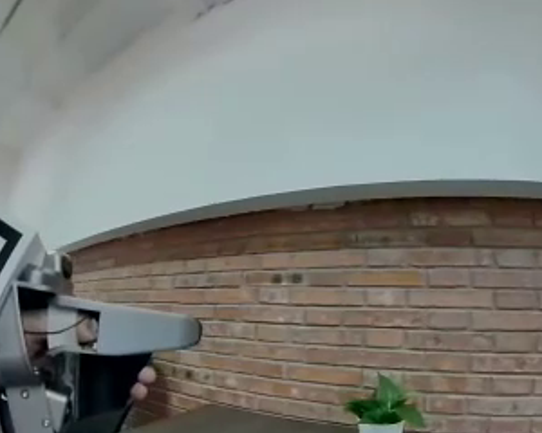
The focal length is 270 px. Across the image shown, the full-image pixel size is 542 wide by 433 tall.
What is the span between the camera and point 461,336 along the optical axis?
51.7cm

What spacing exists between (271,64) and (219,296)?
86.1 cm

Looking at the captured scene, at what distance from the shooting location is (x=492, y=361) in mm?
447

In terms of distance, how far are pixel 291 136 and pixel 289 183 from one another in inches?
6.29

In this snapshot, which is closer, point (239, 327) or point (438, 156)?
point (438, 156)

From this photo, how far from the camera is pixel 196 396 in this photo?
2.941 ft

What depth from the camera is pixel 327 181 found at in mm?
737

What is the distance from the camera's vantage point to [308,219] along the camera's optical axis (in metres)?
0.887

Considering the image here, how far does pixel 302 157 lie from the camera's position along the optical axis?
808 millimetres

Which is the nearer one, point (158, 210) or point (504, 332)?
point (504, 332)

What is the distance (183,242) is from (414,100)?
96.7cm

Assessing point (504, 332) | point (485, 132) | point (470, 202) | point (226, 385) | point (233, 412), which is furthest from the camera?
point (226, 385)

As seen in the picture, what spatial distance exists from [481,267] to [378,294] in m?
0.293

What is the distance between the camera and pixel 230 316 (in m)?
0.921

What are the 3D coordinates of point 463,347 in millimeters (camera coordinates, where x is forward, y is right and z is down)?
(503, 469, 307)

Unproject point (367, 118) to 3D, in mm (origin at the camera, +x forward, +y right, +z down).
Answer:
(747, 248, -284)

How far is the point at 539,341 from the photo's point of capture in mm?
398

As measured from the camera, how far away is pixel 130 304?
4.157ft

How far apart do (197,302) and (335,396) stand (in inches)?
24.27

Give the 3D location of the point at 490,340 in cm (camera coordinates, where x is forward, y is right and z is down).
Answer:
(47.2, 53.1, 27.9)

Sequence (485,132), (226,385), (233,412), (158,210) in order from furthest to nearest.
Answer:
(158,210) → (226,385) → (233,412) → (485,132)

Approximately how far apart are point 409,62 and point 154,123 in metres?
1.087

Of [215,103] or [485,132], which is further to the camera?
[215,103]
